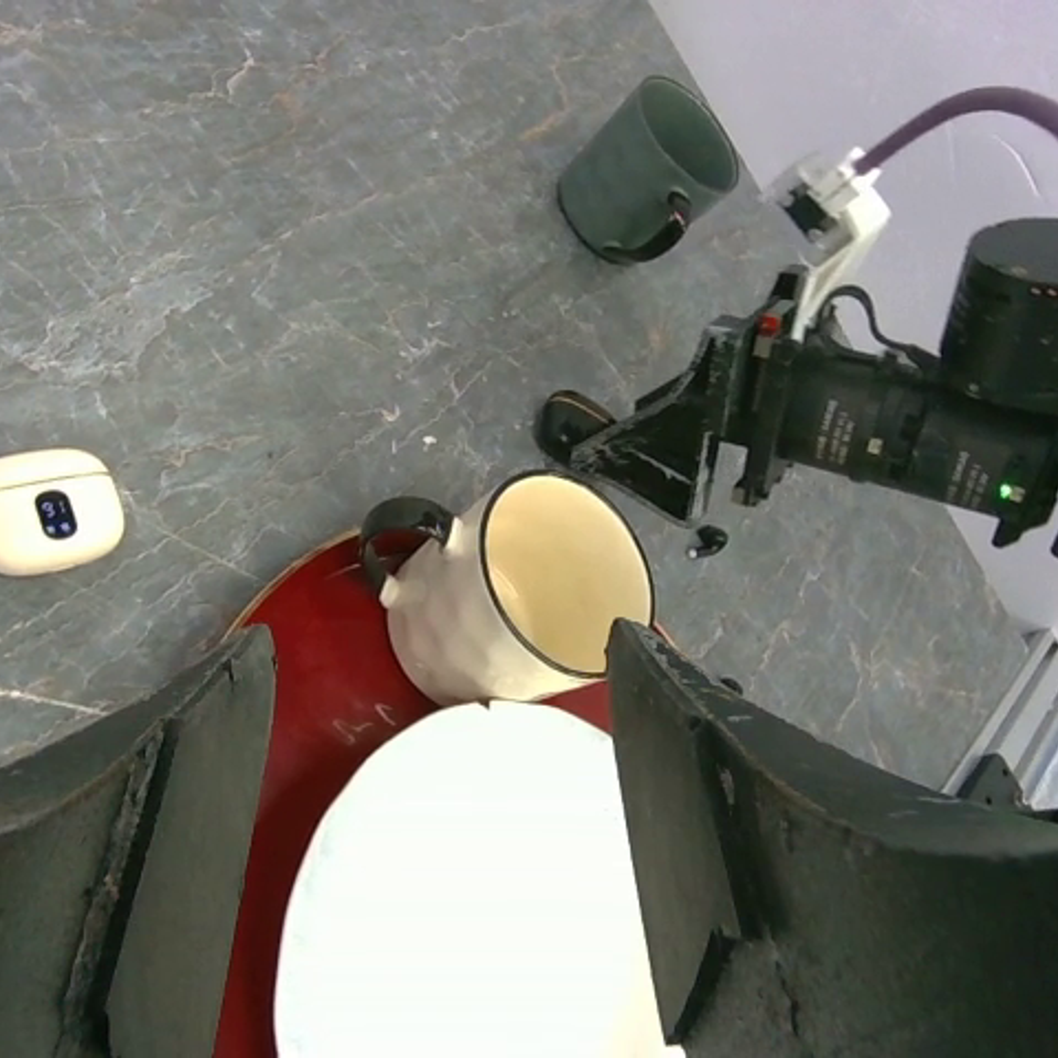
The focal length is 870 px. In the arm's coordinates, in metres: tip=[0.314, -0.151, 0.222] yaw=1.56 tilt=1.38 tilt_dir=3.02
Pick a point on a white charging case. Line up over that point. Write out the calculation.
White charging case: pixel (42, 512)
Going straight down, the gripper lands at: (150, 814)
Error right in the image ≈ -0.060 m
Error up in the image ≈ 0.095 m
Image right, in the arm's axes = (cos(yaw), sin(yaw)) = (cos(1.56), sin(1.56)) = (0.011, 1.000)
Image up, in the arm's axes = (-sin(yaw), cos(yaw)) = (-1.000, 0.011)
Move = error right × image right + error up × image up = -0.060 × (0.011, 1.000) + 0.095 × (-1.000, 0.011) = (-0.096, -0.059) m
Target = tip + move = (0.314, -0.151) + (-0.096, -0.059) = (0.218, -0.210) m
Length of the move = √((-0.096)² + (-0.059)²) = 0.113 m
Lined up to begin with (within 0.02 m)? 0.113 ≥ 0.02, so no
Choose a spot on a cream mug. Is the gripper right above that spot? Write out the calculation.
Cream mug: pixel (552, 574)
Going straight down, the gripper lands at: (150, 814)
Error right in the image ≈ 0.155 m
Error up in the image ≈ 0.115 m
Image right, in the arm's axes = (cos(yaw), sin(yaw)) = (cos(1.56), sin(1.56)) = (0.011, 1.000)
Image up, in the arm's axes = (-sin(yaw), cos(yaw)) = (-1.000, 0.011)
Move = error right × image right + error up × image up = 0.155 × (0.011, 1.000) + 0.115 × (-1.000, 0.011) = (-0.113, 0.156) m
Target = tip + move = (0.314, -0.151) + (-0.113, 0.156) = (0.201, 0.005) m
Length of the move = √((-0.113)² + 0.156²) = 0.193 m
Lined up (within 0.02 m)? 0.193 ≥ 0.02, so no
